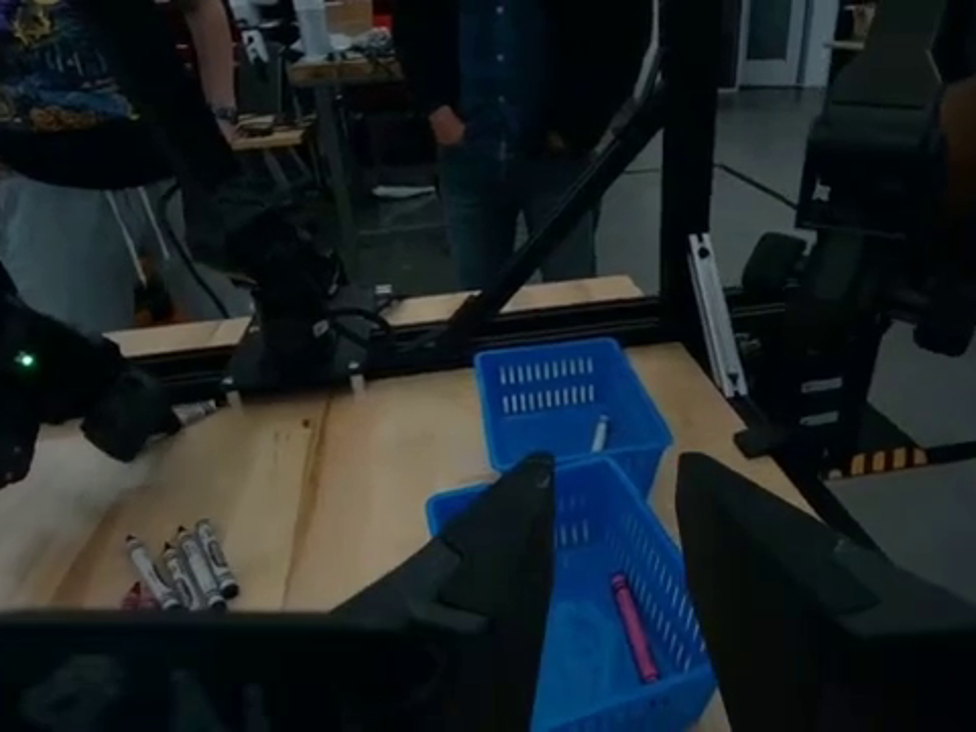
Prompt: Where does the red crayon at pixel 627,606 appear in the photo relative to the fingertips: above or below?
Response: In the photo, the red crayon at pixel 627,606 is below the fingertips.

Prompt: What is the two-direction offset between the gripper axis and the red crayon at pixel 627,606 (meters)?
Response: The gripper should go 0.025m to the right and 0.186m down.

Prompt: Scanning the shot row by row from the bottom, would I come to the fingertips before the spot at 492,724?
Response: No.

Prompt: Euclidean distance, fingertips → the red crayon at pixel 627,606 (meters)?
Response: 0.270m away.

